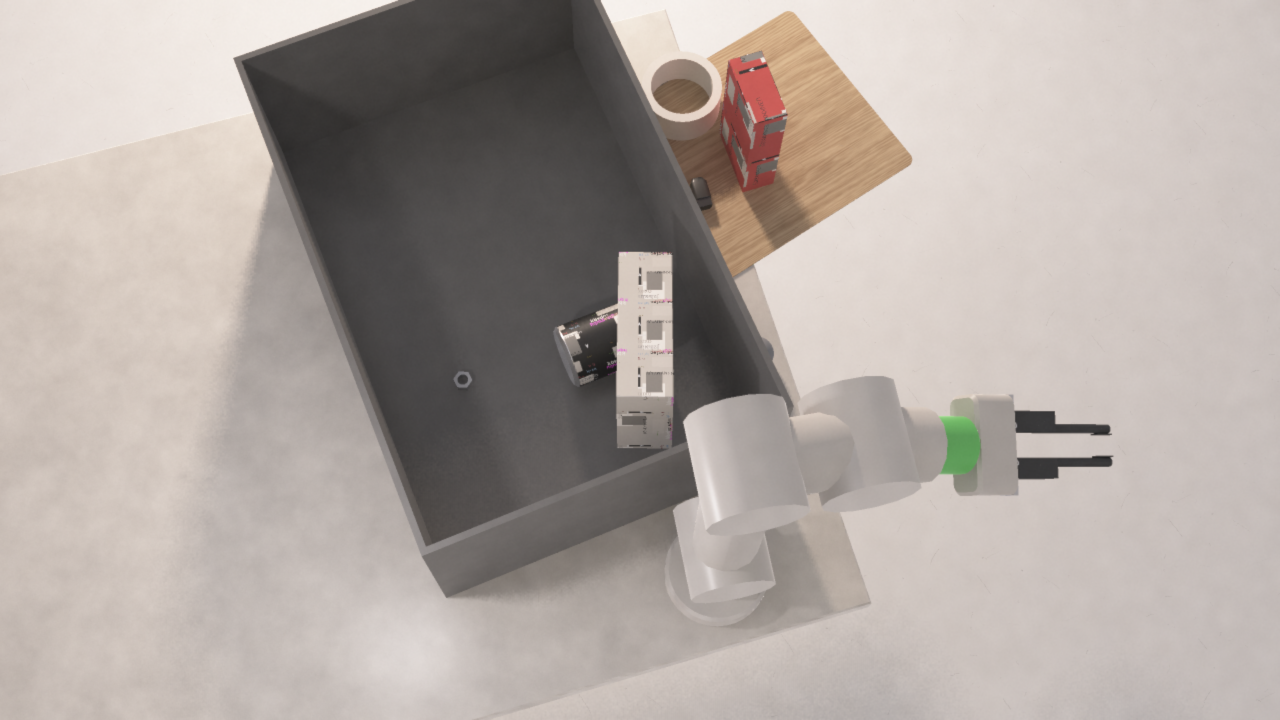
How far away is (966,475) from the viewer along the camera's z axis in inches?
53.81

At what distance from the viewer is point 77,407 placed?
175.2 centimetres

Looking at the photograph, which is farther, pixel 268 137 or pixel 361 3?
pixel 361 3

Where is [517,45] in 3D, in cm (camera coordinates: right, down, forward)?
(-15.0, -38.5, 185.5)

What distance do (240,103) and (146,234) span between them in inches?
33.45

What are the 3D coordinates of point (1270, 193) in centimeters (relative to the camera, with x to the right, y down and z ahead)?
(107.5, -28.4, 258.2)

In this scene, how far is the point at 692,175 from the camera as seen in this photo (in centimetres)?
185.8

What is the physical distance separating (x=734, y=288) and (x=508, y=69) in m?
0.508

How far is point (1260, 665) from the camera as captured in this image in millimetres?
2315

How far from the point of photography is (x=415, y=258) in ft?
5.958

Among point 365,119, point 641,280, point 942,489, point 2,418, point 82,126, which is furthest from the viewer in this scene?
point 82,126

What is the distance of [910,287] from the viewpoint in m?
2.517

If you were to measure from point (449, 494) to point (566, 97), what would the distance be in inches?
20.68

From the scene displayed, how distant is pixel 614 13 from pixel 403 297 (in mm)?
1065

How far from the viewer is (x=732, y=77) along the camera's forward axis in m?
1.720

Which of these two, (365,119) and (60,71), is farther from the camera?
(60,71)

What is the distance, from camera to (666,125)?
6.053ft

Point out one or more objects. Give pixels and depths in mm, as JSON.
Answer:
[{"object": "plug", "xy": [701, 193], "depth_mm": 1834}, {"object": "box", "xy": [752, 121], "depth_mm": 1689}]
